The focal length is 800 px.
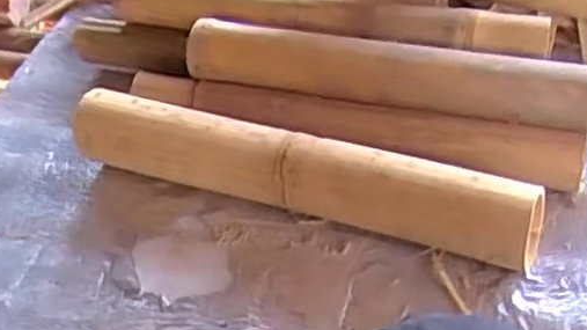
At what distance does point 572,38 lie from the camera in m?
0.98

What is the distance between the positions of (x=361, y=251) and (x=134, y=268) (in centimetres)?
23.5

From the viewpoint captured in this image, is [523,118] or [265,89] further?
[265,89]

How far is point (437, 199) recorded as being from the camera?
755mm

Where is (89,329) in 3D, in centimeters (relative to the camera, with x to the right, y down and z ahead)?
(-20.1, 16.2, 79.9)

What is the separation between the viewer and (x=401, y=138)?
0.84 meters

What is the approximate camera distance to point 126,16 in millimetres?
1019

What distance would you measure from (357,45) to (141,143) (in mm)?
253

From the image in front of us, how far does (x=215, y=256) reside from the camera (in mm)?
830

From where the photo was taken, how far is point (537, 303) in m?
0.74

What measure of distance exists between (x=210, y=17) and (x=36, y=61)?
302 mm

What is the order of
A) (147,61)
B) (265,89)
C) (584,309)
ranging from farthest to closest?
(147,61)
(265,89)
(584,309)

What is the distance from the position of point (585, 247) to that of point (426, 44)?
0.27 metres

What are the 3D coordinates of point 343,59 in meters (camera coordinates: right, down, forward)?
(0.054, -0.115, 0.876)

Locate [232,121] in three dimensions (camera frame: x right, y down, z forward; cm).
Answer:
(-6.5, -4.7, 86.3)

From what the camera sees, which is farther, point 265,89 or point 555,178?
point 265,89

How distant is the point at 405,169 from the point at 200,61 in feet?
0.92

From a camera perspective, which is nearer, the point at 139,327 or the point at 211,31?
the point at 139,327

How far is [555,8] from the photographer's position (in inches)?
37.08

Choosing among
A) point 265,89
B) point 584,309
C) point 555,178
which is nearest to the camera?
point 584,309

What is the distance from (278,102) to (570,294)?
0.37m

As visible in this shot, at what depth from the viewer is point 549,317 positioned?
73.4cm

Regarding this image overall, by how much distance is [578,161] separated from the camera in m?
0.80
